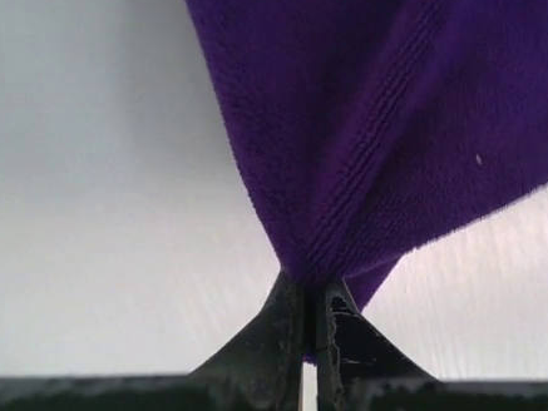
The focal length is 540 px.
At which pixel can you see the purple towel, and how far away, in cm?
(487,75), 15.6 cm

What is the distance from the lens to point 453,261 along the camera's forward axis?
19.1 cm

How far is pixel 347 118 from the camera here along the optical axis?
0.516 ft

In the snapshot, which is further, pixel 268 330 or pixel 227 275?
pixel 227 275

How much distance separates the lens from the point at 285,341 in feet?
0.308

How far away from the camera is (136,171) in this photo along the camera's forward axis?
197mm

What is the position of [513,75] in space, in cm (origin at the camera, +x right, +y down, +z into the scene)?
(7.1, -3.9, 15.6)

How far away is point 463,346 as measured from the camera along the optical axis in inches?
8.03

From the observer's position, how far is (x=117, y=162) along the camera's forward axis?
0.644 feet

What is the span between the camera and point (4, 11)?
0.182 m

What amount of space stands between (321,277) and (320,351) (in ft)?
0.151

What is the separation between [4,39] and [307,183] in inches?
4.45

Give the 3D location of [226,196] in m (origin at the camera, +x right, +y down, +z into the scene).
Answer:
(-0.017, -0.004, 0.195)

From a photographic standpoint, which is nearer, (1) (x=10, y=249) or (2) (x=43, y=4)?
(2) (x=43, y=4)

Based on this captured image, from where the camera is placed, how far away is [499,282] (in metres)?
0.192

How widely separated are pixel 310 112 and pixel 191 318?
0.334ft

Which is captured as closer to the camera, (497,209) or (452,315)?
(497,209)
